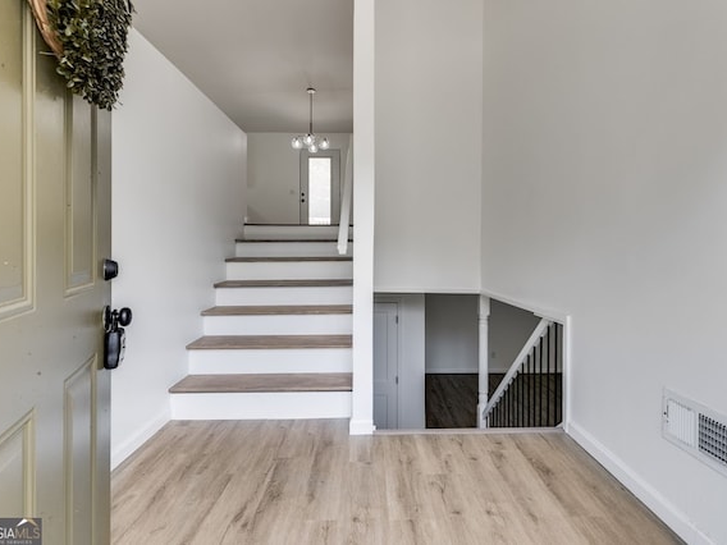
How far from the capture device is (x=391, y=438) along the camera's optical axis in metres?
2.35

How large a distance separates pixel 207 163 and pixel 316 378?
187 centimetres

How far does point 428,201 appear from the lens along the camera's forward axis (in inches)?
151

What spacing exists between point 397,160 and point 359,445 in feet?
8.17

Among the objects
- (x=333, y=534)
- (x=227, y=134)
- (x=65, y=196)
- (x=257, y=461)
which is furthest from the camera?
(x=227, y=134)

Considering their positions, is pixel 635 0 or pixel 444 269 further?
pixel 444 269

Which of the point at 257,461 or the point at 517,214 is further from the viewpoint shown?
the point at 517,214

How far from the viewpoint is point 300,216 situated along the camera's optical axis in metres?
8.72

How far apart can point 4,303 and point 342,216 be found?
9.48ft

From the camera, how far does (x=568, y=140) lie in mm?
2328

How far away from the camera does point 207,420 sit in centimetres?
258

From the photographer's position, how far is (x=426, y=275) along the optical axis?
3.88 m

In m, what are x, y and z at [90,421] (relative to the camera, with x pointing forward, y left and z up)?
(1.05, 0.66, -0.36)

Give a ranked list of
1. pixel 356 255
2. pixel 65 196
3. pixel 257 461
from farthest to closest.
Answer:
pixel 356 255 → pixel 257 461 → pixel 65 196

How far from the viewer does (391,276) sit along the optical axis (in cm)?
390

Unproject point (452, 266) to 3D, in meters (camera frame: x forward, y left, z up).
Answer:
(3.90, -0.82, 0.05)

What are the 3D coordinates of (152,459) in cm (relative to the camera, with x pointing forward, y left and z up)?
(210, 103, -92)

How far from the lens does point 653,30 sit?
166 centimetres

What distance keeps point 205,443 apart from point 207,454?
14 cm

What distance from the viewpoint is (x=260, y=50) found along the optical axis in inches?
181

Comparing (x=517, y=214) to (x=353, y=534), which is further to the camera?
(x=517, y=214)

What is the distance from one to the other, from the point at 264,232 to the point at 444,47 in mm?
2878

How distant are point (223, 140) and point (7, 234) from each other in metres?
3.31
